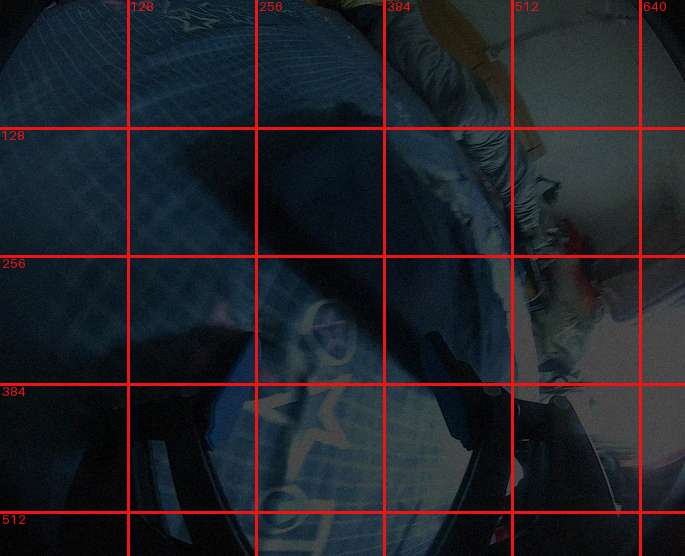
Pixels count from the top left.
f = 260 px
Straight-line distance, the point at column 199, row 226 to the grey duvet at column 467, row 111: 968 millimetres.
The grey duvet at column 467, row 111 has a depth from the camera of 700 millimetres.
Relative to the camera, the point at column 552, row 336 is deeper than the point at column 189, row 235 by 1188 millimetres.
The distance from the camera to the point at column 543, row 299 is 1382 millimetres.
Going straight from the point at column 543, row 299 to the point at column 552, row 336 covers 263 millimetres.
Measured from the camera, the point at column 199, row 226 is 104 millimetres away.
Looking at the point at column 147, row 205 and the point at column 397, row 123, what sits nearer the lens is the point at column 147, row 205.
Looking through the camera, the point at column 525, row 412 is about 62 millimetres away.
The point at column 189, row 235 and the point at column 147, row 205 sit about 24 millimetres from each other.
